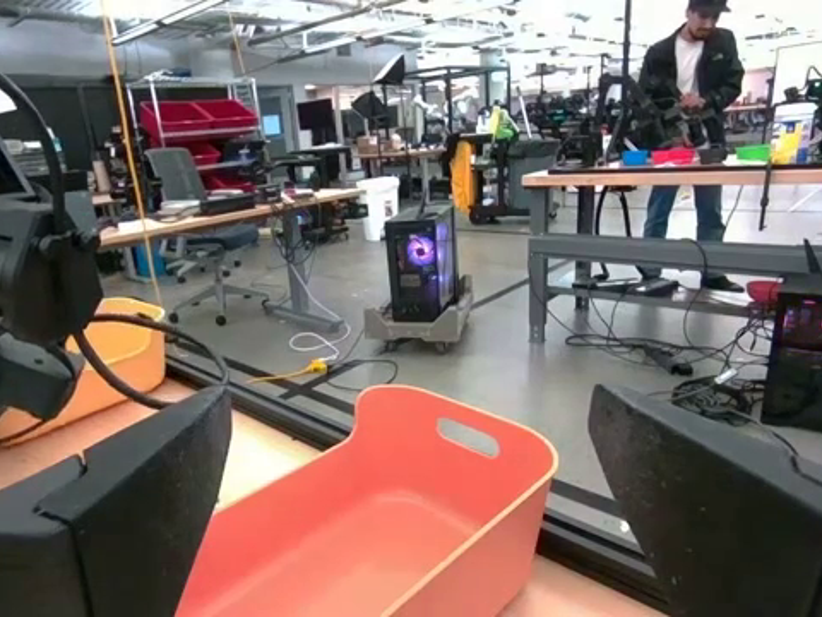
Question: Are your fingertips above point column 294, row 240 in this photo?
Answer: no

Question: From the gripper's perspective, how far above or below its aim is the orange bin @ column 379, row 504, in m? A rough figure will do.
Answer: down 0.20

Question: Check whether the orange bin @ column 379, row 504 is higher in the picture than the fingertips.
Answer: no

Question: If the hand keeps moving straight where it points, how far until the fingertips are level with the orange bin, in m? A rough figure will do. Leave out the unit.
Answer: 0.21

